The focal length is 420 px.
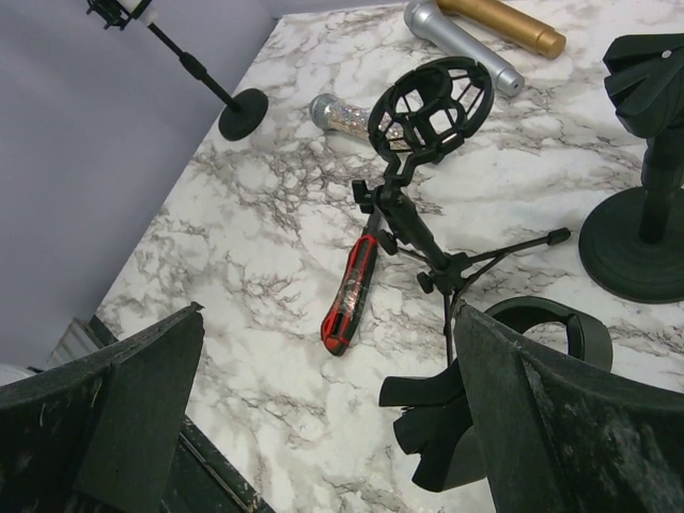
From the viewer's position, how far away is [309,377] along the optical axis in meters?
0.491

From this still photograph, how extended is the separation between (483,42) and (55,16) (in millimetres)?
641

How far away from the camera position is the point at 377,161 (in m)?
0.570

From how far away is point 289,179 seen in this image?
2.124ft

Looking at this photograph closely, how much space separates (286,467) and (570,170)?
439 millimetres

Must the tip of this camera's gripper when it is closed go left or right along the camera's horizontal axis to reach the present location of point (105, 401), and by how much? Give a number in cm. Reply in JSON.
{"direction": "left", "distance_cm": 4.3}

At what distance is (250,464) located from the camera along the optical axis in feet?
1.585

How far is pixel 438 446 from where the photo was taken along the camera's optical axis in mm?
174

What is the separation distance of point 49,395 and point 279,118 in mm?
707

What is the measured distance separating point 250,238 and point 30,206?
1.259 feet

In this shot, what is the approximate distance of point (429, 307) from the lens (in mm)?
452

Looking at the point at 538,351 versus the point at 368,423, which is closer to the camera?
the point at 538,351

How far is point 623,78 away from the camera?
0.696 feet

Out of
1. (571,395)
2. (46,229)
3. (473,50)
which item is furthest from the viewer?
(46,229)

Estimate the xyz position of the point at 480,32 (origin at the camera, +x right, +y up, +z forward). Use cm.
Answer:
(18.6, 31.1, 57.2)

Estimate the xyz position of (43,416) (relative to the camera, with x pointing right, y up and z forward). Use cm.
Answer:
(-4.9, -2.6, 6.8)

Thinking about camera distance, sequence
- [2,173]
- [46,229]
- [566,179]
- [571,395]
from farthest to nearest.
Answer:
[46,229], [2,173], [566,179], [571,395]

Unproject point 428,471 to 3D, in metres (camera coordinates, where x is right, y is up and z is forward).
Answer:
(0.035, -0.089, 0.175)

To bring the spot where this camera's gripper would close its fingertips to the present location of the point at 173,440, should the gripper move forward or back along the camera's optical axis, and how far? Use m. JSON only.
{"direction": "back", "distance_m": 0.030}

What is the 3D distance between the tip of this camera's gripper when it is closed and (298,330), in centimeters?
38.6

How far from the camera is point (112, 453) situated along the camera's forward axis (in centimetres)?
8.8

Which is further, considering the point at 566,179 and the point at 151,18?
the point at 151,18

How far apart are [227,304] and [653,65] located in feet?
1.777

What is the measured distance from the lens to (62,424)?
2.85 inches

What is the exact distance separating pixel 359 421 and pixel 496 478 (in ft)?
1.161

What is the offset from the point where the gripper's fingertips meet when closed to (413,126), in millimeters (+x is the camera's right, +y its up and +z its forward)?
(55, 114, 152)
